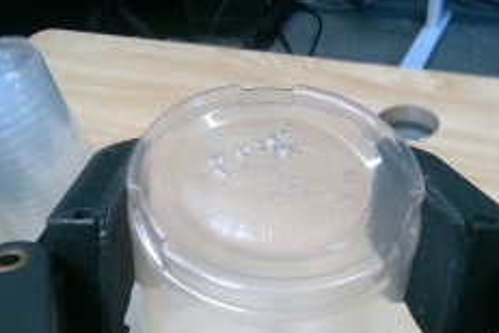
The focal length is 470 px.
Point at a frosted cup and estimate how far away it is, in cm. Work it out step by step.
Location: (275, 182)
Edge pixels: (135, 250), (413, 250)
Apparent size = 413 − 135 = 278 px
Actual size ≈ 4.7 cm
Distance = focal length × actual size ÷ apparent size = 470 × 4.7 ÷ 278 = 7.9 cm
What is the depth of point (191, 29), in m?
1.746
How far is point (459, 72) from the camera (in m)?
1.469
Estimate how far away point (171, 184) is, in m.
0.084
